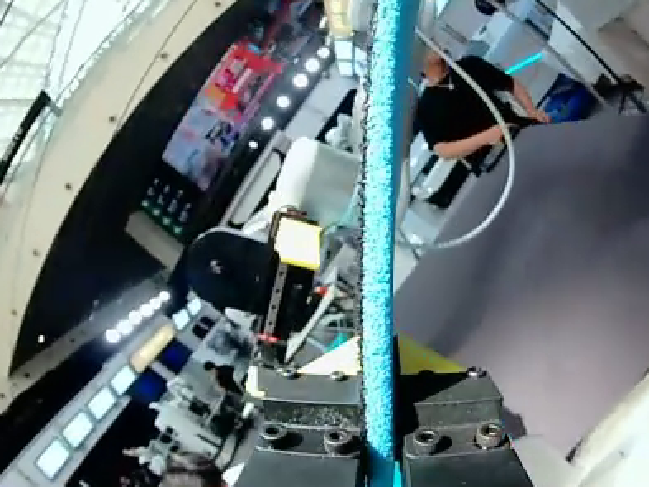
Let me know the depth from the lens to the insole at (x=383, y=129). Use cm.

Looks like 6.3 centimeters.

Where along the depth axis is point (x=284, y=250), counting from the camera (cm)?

It's roughly 20.6 centimeters from the lens.

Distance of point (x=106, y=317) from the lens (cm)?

Roughly 572.4 centimeters from the viewpoint.

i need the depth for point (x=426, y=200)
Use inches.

Roughly 130.1 inches.

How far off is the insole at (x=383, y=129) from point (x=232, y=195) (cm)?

Close to 715.2 centimeters.

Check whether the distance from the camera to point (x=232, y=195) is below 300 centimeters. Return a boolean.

false

